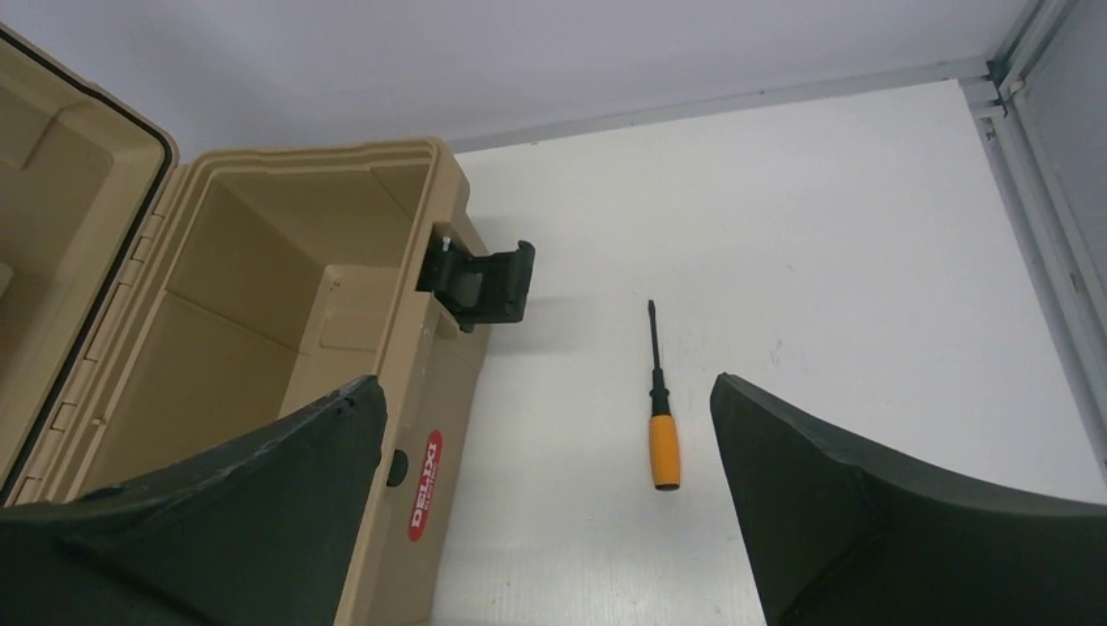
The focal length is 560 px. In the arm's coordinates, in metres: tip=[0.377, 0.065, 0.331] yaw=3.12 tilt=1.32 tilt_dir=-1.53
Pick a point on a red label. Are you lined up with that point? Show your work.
Red label: pixel (428, 470)
Going straight down, the gripper lands at: (652, 506)
Gap right in the image ≈ -0.156 m
Gap up in the image ≈ 0.023 m
Image right, in the arm's axes = (cos(yaw), sin(yaw)) = (cos(3.12), sin(3.12)) = (-1.000, 0.022)
Image up, in the arm's axes = (-sin(yaw), cos(yaw)) = (-0.022, -1.000)
Move = gap right × image right + gap up × image up = -0.156 × (-1.000, 0.022) + 0.023 × (-0.022, -1.000) = (0.155, -0.026) m
New position = tip + move = (0.377, 0.065) + (0.155, -0.026) = (0.532, 0.039) m
Length of the move = √(0.155² + (-0.026)²) = 0.157 m
Lined up (within 0.02 m)? 0.157 ≥ 0.02, so no
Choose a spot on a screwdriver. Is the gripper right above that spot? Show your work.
Screwdriver: pixel (662, 427)
Going straight down, the gripper lands at: (652, 506)
Gap right in the image ≈ 0.013 m
Gap up in the image ≈ 0.056 m
Image right, in the arm's axes = (cos(yaw), sin(yaw)) = (cos(3.12), sin(3.12)) = (-1.000, 0.022)
Image up, in the arm's axes = (-sin(yaw), cos(yaw)) = (-0.022, -1.000)
Move = gap right × image right + gap up × image up = 0.013 × (-1.000, 0.022) + 0.056 × (-0.022, -1.000) = (-0.014, -0.056) m
New position = tip + move = (0.377, 0.065) + (-0.014, -0.056) = (0.363, 0.009) m
Length of the move = √((-0.014)² + (-0.056)²) = 0.058 m
Lined up (within 0.02 m)? 0.058 ≥ 0.02, so no
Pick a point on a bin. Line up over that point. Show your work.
Bin: pixel (217, 286)
Going straight down, the gripper lands at: (652, 506)
Gap right in the image ≈ -0.331 m
Gap up in the image ≈ 0.165 m
Image right, in the arm's axes = (cos(yaw), sin(yaw)) = (cos(3.12), sin(3.12)) = (-1.000, 0.022)
Image up, in the arm's axes = (-sin(yaw), cos(yaw)) = (-0.022, -1.000)
Move = gap right × image right + gap up × image up = -0.331 × (-1.000, 0.022) + 0.165 × (-0.022, -1.000) = (0.327, -0.172) m
New position = tip + move = (0.377, 0.065) + (0.327, -0.172) = (0.704, -0.107) m
Length of the move = √(0.327² + (-0.172)²) = 0.369 m
Already lined up (within 0.02 m)? 0.369 ≥ 0.02, so no
